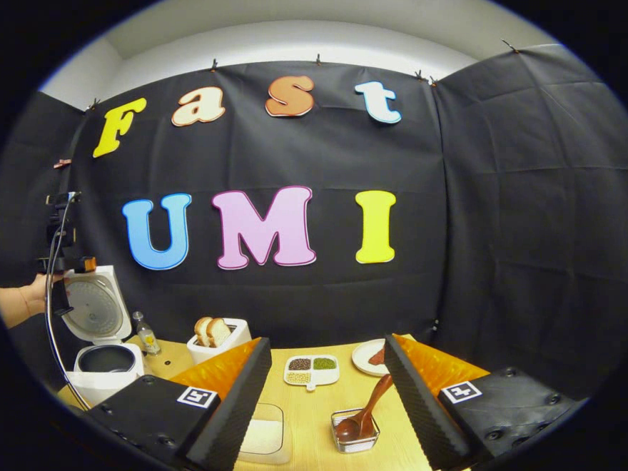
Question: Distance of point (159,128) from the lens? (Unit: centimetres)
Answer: 70cm.

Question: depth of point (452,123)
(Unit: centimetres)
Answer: 83cm.

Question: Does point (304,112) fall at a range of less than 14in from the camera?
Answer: No.

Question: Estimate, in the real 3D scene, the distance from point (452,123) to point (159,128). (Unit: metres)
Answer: 1.33m.

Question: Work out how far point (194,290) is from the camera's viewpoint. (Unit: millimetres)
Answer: 792mm.

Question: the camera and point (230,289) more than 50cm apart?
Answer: Yes.

